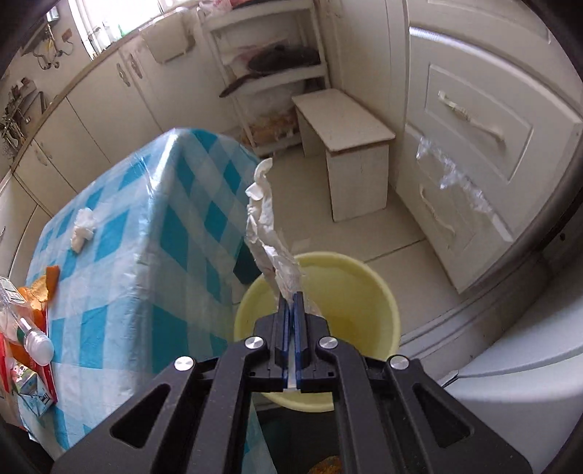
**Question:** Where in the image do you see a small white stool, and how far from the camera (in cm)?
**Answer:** (346, 124), 47.8cm

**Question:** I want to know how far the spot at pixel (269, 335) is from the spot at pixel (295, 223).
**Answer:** 59.6cm

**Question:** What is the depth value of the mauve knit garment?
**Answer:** This image doesn't seem to have a mauve knit garment in it.

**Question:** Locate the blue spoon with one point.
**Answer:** I can't answer that: there isn't a blue spoon in the photo.

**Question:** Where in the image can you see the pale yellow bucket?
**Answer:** (386, 310)

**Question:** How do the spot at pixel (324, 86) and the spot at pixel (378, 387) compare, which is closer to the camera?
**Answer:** the spot at pixel (378, 387)

